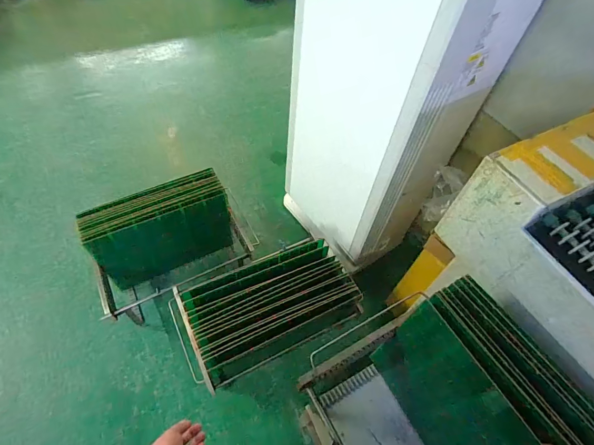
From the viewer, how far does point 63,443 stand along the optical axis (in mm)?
1260

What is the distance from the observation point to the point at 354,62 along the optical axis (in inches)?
41.97

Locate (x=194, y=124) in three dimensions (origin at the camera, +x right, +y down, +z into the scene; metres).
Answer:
(-0.675, -0.644, 2.274)

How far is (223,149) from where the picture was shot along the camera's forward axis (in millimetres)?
2211

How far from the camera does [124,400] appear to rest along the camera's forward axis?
136.1 cm

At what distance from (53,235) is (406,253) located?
1.747 metres

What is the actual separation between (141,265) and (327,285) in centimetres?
85.8

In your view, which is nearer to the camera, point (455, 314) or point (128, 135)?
point (455, 314)

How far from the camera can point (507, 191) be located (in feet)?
2.205

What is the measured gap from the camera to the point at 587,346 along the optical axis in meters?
0.633

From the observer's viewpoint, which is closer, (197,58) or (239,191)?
(239,191)

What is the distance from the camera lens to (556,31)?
1.105 meters

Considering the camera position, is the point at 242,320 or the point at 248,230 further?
the point at 248,230

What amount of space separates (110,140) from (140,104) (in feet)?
1.160

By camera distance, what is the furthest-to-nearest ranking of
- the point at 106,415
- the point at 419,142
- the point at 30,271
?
1. the point at 30,271
2. the point at 106,415
3. the point at 419,142

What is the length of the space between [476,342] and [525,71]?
108.5 cm

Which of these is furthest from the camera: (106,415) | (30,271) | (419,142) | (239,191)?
(239,191)

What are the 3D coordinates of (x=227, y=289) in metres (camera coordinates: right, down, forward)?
(-0.269, 0.258, 1.347)

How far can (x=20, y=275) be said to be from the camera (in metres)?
1.580

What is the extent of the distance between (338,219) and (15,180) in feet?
5.462

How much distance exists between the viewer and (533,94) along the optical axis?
1.247 m

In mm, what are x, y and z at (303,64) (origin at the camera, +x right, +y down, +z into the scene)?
(24, -566, 1241)

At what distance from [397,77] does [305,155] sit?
2.062 ft
